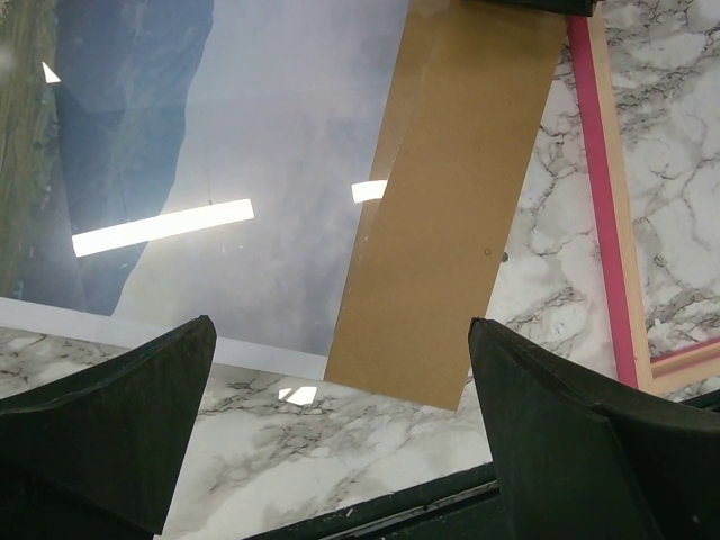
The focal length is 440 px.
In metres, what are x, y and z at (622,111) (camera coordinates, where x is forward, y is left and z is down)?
(0.344, -0.205, -0.129)

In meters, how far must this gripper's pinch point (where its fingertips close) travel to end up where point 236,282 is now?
0.145

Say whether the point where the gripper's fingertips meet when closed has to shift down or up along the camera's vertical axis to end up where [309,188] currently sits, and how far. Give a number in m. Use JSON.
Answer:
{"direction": "up", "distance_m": 0.074}

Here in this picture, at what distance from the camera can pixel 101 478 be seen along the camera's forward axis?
83mm

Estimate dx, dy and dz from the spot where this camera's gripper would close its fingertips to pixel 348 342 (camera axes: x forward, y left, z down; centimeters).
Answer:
(14.4, 0.3, 2.6)

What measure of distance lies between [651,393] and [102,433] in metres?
0.386

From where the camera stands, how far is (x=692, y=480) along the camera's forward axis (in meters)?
0.054

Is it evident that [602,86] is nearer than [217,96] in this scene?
No

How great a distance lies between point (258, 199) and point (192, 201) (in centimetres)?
3.9

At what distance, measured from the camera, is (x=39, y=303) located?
24.9 centimetres

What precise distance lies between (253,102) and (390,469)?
0.262m

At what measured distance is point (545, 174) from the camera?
0.329 m

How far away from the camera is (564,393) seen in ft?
0.275

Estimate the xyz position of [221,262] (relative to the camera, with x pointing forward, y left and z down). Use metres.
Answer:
(0.271, 0.088, -0.008)

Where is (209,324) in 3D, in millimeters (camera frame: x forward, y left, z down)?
(143, 50, 16)

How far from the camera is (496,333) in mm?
123

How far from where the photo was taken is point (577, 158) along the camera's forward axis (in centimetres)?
33.6

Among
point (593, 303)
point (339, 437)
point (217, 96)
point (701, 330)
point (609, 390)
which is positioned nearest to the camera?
point (609, 390)

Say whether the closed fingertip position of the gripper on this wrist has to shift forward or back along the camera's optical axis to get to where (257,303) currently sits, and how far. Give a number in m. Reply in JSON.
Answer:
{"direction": "forward", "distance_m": 0.129}

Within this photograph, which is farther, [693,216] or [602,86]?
[693,216]

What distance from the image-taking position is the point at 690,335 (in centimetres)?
37.1

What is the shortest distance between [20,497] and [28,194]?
0.789 feet

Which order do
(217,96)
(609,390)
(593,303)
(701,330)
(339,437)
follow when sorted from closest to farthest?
(609,390), (217,96), (339,437), (593,303), (701,330)

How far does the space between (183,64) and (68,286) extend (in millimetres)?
147

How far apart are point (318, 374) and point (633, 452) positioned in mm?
240

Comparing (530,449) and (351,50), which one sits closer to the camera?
(530,449)

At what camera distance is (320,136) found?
0.283 metres
